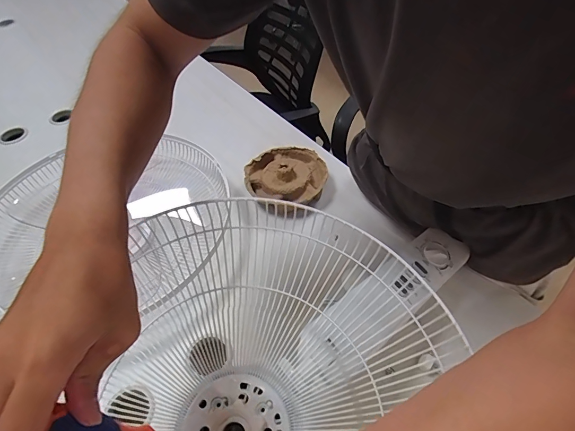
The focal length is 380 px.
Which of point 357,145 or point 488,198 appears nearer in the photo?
point 488,198

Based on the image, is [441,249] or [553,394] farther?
[441,249]

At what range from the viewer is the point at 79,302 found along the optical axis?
217 mm

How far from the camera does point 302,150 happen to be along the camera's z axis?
0.79 meters

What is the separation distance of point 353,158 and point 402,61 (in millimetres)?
362

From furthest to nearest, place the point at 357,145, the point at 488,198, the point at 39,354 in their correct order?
the point at 357,145, the point at 488,198, the point at 39,354

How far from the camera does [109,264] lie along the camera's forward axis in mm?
243

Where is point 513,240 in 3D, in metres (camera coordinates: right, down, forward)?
(0.293, 0.032, 0.490)

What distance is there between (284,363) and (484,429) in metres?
0.21

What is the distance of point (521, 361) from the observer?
0.823 ft

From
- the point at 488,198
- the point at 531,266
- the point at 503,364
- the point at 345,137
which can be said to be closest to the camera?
the point at 503,364

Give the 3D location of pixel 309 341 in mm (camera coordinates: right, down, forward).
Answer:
(25, 142, 425)

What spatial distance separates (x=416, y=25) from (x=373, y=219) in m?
0.46

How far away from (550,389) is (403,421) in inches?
3.62

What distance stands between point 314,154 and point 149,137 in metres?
0.47

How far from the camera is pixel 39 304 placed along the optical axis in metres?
0.21

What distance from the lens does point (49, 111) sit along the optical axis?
1.69 meters

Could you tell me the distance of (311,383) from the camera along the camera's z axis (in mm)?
388

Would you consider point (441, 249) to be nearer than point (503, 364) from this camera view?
No

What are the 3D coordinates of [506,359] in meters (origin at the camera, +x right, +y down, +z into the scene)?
(0.150, 0.099, 0.259)

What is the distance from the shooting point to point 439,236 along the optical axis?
1.900ft

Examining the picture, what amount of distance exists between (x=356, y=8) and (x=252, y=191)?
0.48m

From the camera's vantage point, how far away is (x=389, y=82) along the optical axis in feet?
1.12
